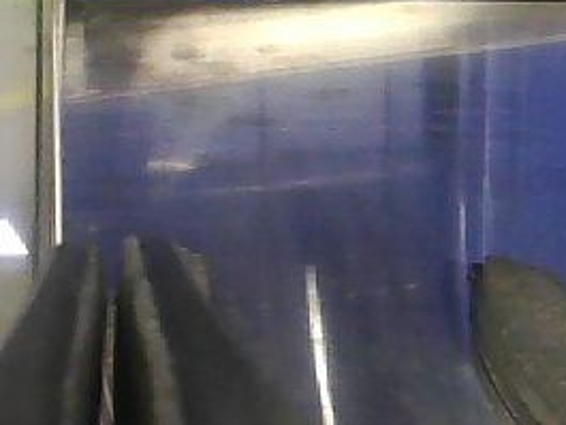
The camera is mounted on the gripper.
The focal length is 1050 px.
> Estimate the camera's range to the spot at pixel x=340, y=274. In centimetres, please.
38.9
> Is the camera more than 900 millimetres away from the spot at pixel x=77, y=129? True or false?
False.
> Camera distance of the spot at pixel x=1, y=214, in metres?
0.641
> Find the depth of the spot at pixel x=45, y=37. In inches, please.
23.2
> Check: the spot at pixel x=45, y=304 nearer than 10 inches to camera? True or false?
True.
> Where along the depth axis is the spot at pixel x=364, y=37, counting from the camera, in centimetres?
57.6
